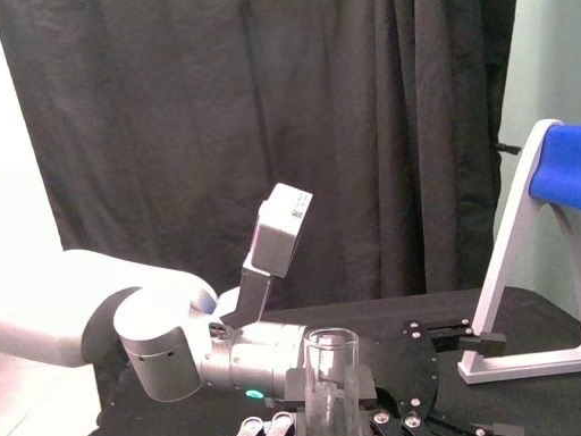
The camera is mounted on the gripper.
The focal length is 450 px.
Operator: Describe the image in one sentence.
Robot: A white and silver robot arm with a black gripper reaches over a dark table near a clear glass cylinder, with a black curtain behind and a white frame with a blue part on the right.
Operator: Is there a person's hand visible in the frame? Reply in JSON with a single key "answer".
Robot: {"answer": "no"}
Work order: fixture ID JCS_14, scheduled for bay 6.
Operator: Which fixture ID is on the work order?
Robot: The fixture ID is JCS_14.
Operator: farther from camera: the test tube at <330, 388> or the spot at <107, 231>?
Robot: The spot at <107, 231>
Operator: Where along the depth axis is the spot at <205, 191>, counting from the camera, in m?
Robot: 1.232 meters
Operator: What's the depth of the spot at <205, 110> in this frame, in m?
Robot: 1.177 meters
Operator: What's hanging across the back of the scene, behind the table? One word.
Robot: Curtain
